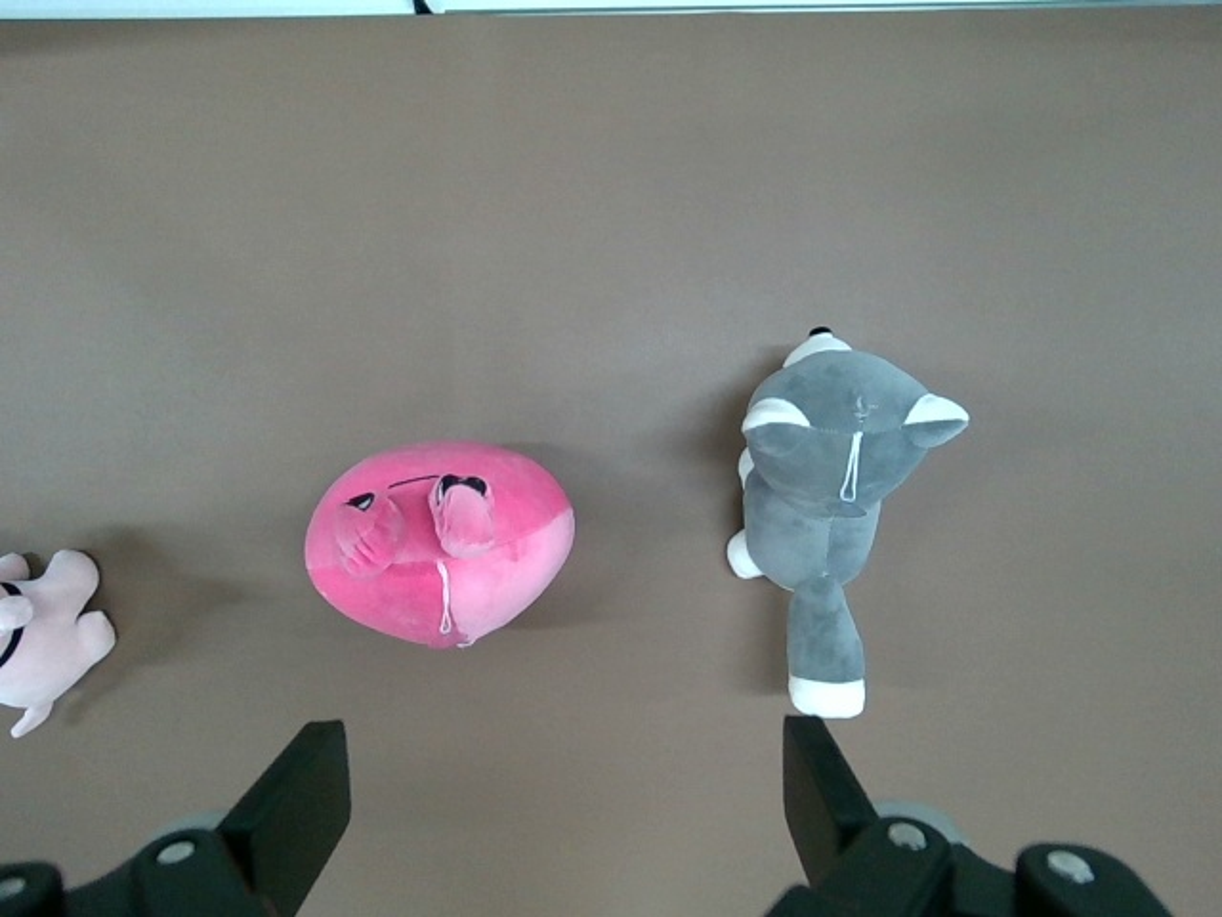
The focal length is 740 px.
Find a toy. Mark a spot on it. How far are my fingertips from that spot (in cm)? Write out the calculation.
Where the fingertips would meet: pixel (567, 730), depth ~ 16.4 cm
Toy: pixel (434, 539), depth ~ 45.9 cm
Forward = object depth - fingertip depth = 45.9 - 16.4 = 29.5 cm
Right of the fingertips ~ -10.2 cm
Down from the fingertips ~ -1.1 cm
Total distance = sqrt(forward**2 + right**2 + down**2) = sqrt(29.5**2 + (-10.2)**2 + (-1.1)**2) = 31.2 cm
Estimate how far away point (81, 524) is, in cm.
61.4
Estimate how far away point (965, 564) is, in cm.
62.0
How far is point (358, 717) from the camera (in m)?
0.626
